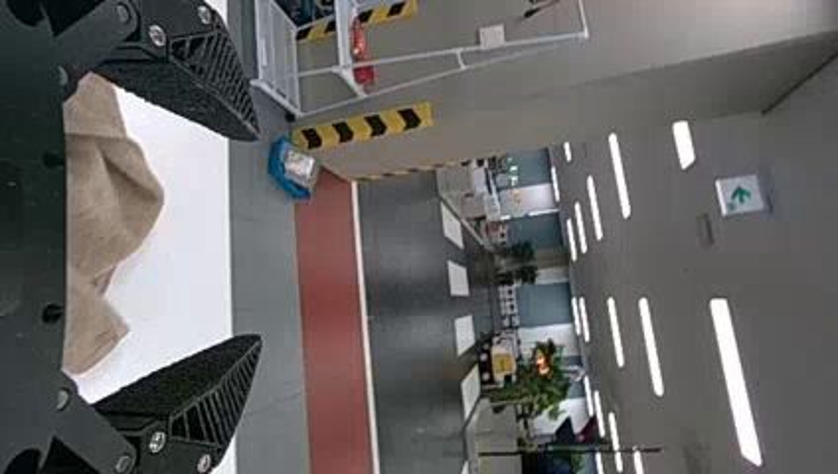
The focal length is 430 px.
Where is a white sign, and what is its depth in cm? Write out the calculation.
Pixel: (738, 190)
Edge pixels: (737, 176), (743, 211)
Size in pixels = sqrt((743 - 737)^2 + (211 - 176)^2) = 36 px
True size: about 22.2 cm
Distance = focal length * true size / size in pixels = 430 * 22.2 / 36 = 265.2 cm
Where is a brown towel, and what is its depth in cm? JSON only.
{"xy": [115, 190], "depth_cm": 38.9}
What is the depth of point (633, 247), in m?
6.036
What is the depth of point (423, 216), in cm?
552.9
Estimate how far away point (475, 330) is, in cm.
865.6
